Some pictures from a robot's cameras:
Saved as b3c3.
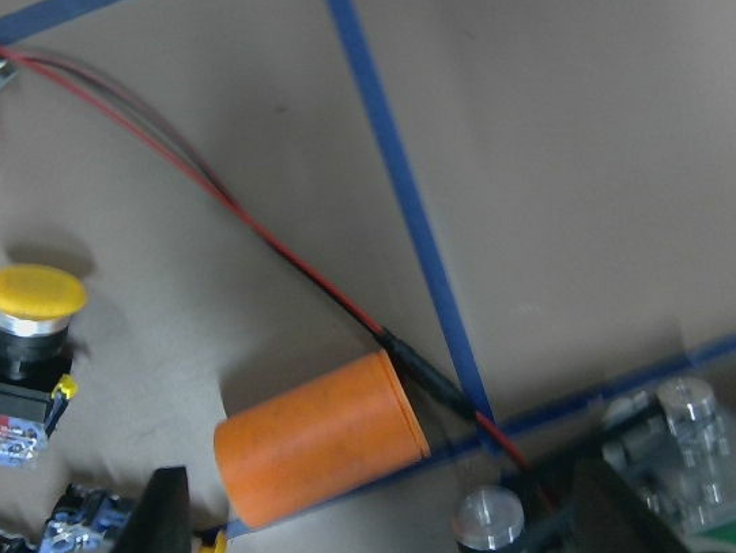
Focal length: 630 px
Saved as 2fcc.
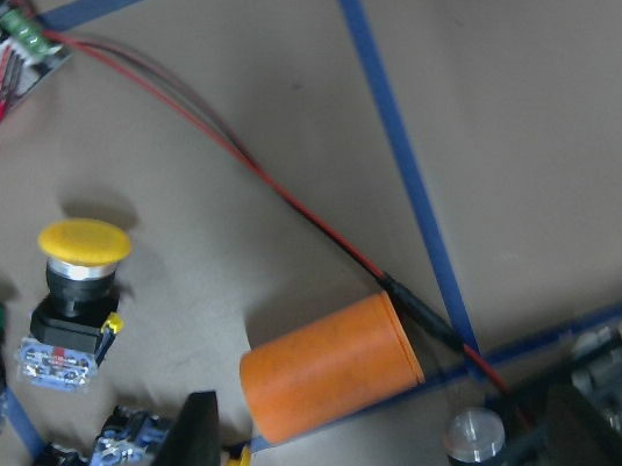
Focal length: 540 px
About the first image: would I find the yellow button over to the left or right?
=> left
